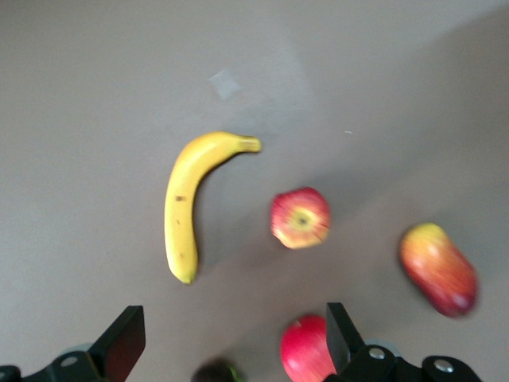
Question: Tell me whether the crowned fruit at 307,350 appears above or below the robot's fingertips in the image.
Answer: Below.

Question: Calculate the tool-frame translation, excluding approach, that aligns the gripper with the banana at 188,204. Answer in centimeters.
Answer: 6.6 cm left, then 3.6 cm up.

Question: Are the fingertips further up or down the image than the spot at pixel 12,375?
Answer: Up.

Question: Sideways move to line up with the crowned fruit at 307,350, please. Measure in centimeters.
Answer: 6.5 cm right.

